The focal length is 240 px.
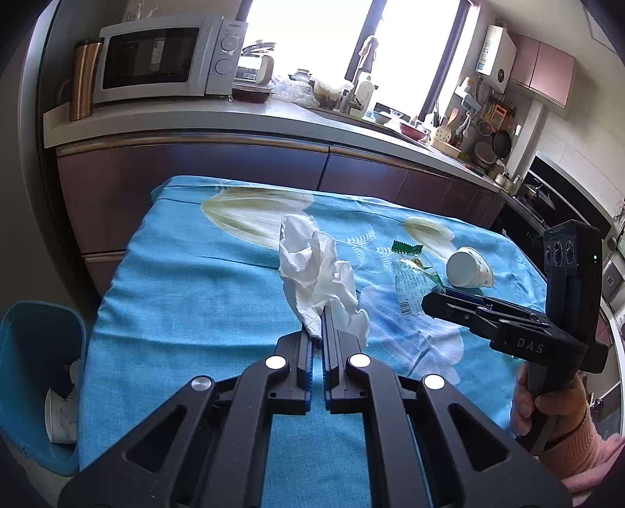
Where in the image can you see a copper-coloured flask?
(83, 79)

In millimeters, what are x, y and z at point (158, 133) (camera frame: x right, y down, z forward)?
(-334, -253, 385)

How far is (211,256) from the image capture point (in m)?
0.228

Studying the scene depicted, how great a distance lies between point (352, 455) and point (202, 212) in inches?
11.74

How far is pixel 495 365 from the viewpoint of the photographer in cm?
21.7

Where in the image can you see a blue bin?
(36,375)

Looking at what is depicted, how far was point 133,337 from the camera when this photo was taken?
13.7 centimetres

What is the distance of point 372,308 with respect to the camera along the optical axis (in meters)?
0.241

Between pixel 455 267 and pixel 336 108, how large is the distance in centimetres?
96.6

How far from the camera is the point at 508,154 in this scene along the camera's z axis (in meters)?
1.425

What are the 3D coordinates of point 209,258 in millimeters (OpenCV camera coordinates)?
(-105, 5, 224)

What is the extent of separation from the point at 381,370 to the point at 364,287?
0.189 metres

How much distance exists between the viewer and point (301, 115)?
22.96 inches

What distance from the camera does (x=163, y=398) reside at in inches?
4.56

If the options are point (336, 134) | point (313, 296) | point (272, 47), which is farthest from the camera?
point (272, 47)

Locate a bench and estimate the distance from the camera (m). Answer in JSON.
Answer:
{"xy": [175, 274], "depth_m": 0.197}

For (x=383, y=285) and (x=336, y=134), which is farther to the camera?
(x=336, y=134)

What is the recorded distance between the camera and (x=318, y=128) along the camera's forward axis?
0.545 m

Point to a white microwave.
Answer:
[163, 58]

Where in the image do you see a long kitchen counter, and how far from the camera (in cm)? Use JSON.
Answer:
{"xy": [274, 118], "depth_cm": 48.2}

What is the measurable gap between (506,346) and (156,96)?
2.612ft

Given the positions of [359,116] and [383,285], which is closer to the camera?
[383,285]

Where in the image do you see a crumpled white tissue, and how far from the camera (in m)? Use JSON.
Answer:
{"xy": [315, 270], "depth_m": 0.127}
